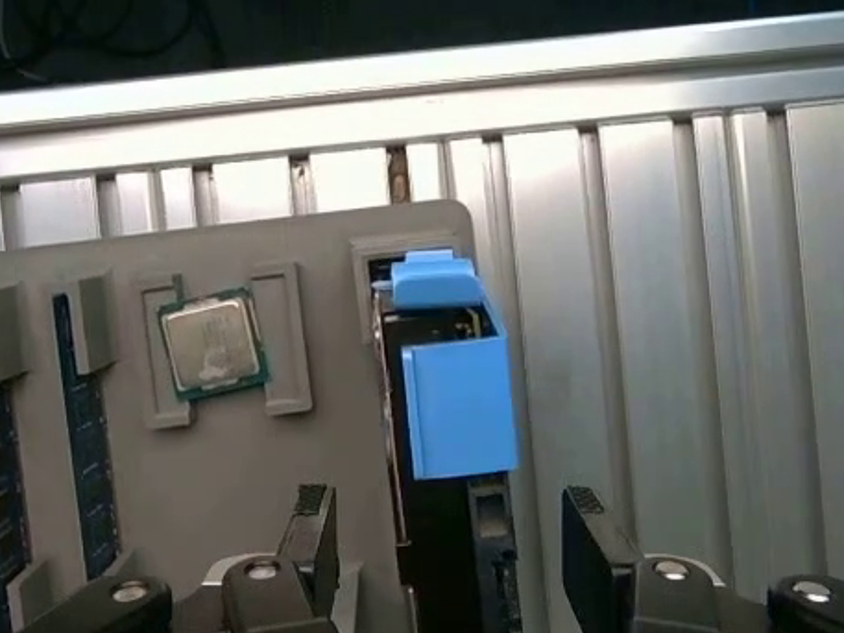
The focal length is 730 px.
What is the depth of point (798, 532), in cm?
30.3
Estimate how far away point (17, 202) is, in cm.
29.9
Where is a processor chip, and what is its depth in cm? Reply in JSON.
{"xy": [209, 333], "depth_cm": 27.8}
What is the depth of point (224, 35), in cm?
112.5
